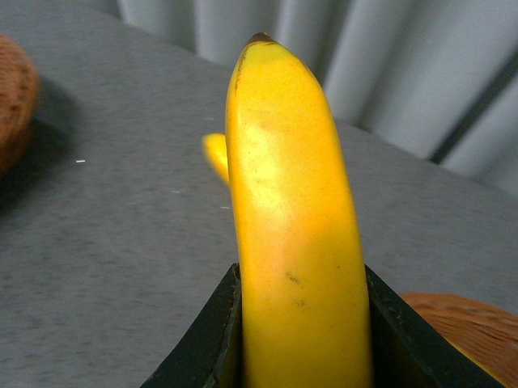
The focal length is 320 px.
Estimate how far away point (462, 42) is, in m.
0.325
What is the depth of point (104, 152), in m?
0.343
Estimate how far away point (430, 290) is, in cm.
27.0
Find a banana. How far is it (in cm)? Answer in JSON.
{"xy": [291, 225], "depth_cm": 7.3}
